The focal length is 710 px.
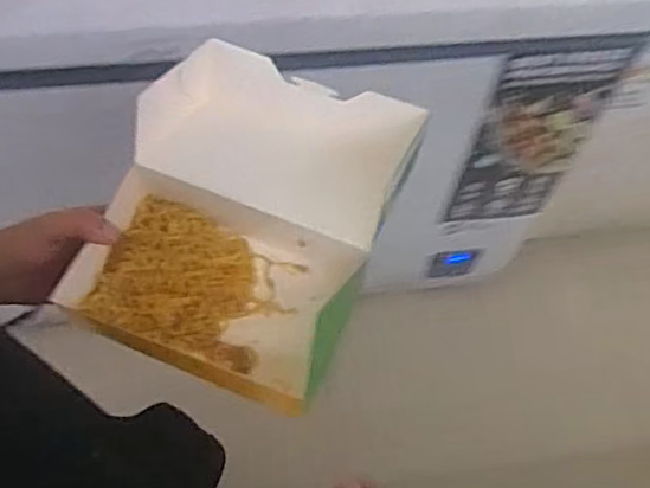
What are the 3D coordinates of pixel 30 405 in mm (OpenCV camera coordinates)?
(-318, 175, 763)

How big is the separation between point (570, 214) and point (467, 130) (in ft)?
1.762

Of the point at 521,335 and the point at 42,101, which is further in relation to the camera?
the point at 521,335

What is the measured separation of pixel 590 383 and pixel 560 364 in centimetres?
7.3

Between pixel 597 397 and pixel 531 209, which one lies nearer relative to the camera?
pixel 531 209

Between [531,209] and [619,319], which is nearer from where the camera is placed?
[531,209]

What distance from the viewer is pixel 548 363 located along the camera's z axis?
164.6 centimetres

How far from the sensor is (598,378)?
5.329 ft

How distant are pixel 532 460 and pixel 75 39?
1.236 meters

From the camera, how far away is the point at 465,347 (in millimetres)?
1665

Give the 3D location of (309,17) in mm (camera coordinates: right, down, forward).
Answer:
(-18, -261, 818)

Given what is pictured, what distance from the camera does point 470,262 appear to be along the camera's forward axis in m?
1.479

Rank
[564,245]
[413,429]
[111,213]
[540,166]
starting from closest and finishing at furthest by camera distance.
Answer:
[111,213] < [540,166] < [413,429] < [564,245]

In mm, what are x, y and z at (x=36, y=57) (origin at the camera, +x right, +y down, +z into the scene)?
(-332, -214, 807)

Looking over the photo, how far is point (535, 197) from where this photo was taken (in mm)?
1253

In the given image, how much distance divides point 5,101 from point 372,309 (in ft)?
3.409

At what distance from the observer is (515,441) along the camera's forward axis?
1.558 m

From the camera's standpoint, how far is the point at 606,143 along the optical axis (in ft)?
4.229

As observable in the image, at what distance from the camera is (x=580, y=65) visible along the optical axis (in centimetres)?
94.7

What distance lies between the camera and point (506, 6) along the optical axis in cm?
83.7

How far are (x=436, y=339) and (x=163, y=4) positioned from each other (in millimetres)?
1095

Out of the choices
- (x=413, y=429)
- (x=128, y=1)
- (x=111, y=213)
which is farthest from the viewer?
(x=413, y=429)

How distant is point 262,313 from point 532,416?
4.030 feet
